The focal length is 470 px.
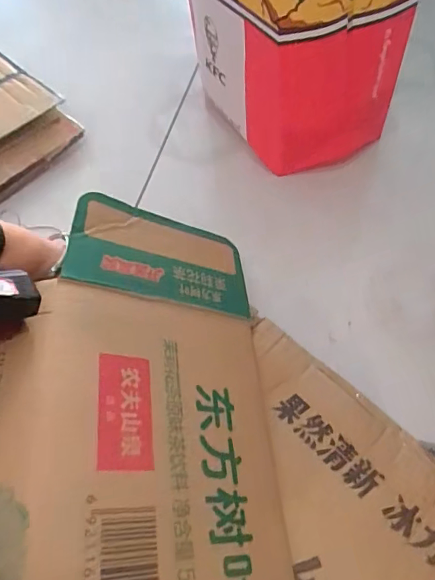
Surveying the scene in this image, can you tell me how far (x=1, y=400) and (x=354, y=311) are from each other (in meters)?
0.337

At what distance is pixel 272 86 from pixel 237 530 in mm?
429

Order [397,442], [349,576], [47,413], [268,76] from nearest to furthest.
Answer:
1. [47,413]
2. [349,576]
3. [397,442]
4. [268,76]

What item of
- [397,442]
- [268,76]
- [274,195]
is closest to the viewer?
[397,442]

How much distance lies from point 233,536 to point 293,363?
0.544 feet

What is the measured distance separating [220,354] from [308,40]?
30.7 centimetres

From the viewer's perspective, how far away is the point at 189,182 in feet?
2.104

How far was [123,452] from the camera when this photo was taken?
334mm

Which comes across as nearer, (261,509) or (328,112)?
(261,509)

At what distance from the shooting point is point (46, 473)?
0.998 feet

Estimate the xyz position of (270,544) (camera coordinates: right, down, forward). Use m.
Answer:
(0.040, 0.189, 0.361)

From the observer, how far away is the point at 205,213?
62.5cm

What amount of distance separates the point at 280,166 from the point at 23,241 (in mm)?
339

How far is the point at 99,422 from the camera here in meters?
0.337

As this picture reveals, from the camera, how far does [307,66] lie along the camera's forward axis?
45.5 cm

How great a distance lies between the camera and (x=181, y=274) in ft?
1.478

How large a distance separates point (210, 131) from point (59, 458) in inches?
18.34

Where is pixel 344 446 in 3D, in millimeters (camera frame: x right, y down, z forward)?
(112, 137, 416)

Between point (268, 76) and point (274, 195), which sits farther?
point (274, 195)

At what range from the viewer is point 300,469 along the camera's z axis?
0.409 meters

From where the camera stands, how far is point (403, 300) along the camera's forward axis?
1.602 feet

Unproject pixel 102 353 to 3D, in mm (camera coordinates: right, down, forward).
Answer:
(-87, 48, 367)

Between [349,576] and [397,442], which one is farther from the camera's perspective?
[397,442]
